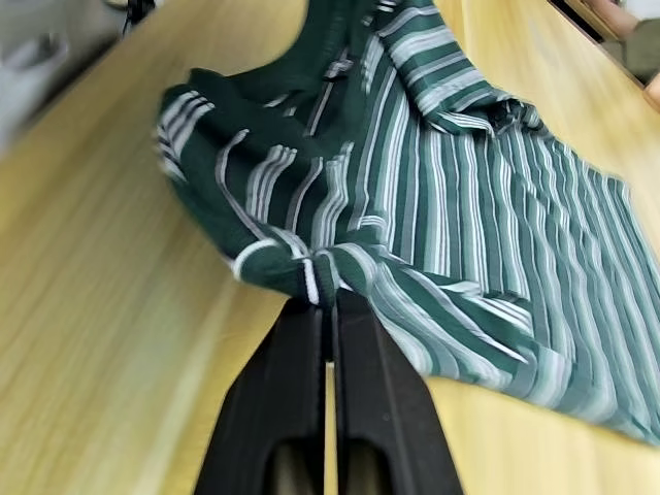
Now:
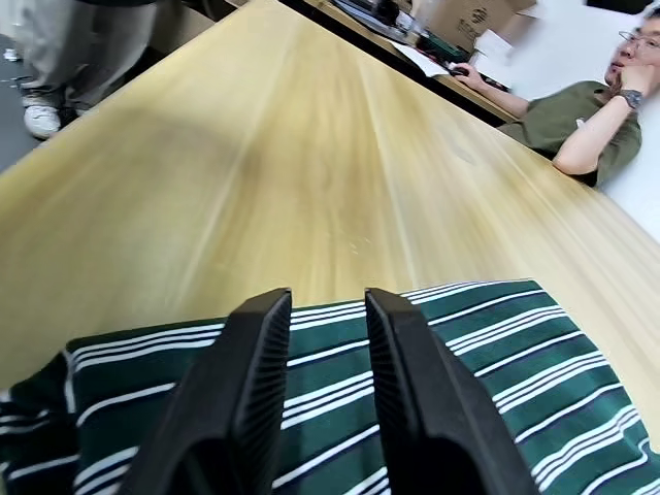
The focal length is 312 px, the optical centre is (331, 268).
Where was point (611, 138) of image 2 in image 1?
out of view
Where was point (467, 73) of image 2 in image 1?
out of view
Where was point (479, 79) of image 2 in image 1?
out of view
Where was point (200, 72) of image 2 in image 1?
out of view
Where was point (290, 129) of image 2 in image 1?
out of view
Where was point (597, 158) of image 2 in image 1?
out of view
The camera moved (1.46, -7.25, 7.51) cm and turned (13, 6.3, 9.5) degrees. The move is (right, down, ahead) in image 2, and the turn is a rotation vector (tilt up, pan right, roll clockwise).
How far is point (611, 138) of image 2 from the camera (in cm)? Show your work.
Match in image 1: out of view, so can't triangulate
Depth by eye ~ 82.9 cm
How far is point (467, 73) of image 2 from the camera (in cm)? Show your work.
Match in image 1: out of view, so can't triangulate
Depth by eye ~ 113.3 cm
